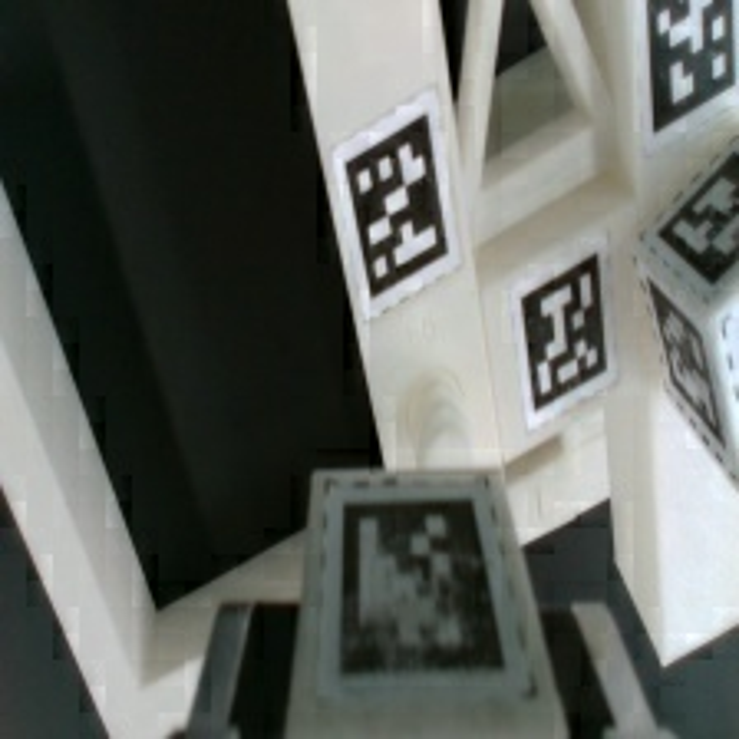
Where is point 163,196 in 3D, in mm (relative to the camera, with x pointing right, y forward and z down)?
(-91, 223, -40)

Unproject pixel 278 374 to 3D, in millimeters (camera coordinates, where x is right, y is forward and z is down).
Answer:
(-46, 250, 3)

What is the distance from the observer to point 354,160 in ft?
0.392

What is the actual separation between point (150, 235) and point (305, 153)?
0.071m

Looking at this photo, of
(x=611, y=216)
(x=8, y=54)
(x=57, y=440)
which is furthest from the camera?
(x=57, y=440)

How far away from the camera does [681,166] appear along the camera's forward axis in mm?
128

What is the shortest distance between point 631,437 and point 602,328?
0.104 ft

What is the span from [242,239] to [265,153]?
0.080 feet

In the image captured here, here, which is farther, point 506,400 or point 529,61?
point 529,61

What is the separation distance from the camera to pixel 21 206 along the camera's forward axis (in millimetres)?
219

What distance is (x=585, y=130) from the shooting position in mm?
132

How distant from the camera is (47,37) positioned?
0.666ft

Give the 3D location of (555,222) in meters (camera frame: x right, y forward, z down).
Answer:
(0.046, 0.133, -0.020)

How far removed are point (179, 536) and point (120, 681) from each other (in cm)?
4.5

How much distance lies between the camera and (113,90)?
8.30 inches

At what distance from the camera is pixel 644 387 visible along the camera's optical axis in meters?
0.143

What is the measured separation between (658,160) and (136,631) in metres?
0.249

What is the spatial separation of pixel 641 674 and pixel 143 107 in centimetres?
32.6

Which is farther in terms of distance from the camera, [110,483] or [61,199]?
[110,483]

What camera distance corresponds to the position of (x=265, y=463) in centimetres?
26.1

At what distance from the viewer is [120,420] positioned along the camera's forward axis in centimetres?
24.8

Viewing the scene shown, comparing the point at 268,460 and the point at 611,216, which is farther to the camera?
the point at 268,460

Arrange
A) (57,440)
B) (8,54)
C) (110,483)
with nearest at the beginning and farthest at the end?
1. (8,54)
2. (57,440)
3. (110,483)
